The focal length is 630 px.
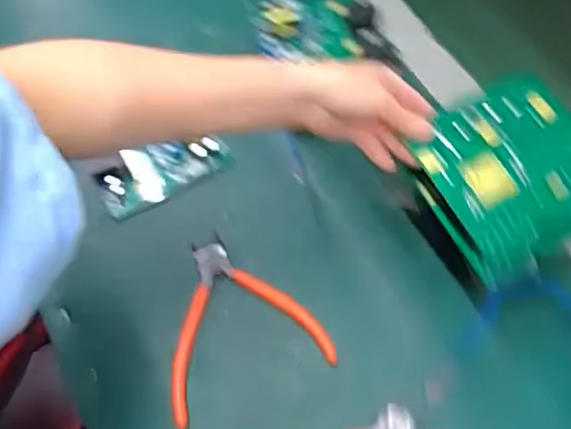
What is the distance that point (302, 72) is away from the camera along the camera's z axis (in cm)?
41.5

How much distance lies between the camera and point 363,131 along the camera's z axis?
44.9cm

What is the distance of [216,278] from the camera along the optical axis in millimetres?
524

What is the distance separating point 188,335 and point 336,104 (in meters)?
0.21

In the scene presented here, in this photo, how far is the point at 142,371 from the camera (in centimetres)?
50.1

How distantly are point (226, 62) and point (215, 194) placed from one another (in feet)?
0.55

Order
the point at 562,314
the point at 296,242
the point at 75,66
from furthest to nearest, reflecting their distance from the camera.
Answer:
the point at 296,242 > the point at 562,314 > the point at 75,66

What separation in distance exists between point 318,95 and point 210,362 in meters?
0.22

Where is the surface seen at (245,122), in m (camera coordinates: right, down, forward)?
(-0.027, -0.062, 0.431)

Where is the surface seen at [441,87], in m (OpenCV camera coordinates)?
(0.160, -0.130, 0.631)

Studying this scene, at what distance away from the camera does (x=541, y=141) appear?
46.0 centimetres

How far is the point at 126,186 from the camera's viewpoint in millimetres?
556

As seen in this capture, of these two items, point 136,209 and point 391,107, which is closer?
point 391,107

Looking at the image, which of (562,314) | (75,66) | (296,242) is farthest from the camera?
(296,242)

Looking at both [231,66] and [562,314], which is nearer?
[231,66]

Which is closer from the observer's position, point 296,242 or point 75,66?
point 75,66

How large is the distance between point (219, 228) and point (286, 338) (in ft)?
0.35

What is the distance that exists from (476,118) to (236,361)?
0.26 m

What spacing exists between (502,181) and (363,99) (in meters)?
0.12

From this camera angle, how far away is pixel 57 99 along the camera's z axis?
1.350ft

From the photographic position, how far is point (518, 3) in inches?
27.25

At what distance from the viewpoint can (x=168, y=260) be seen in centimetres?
53.9

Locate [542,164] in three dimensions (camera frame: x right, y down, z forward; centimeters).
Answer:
(19.1, -3.7, 45.2)
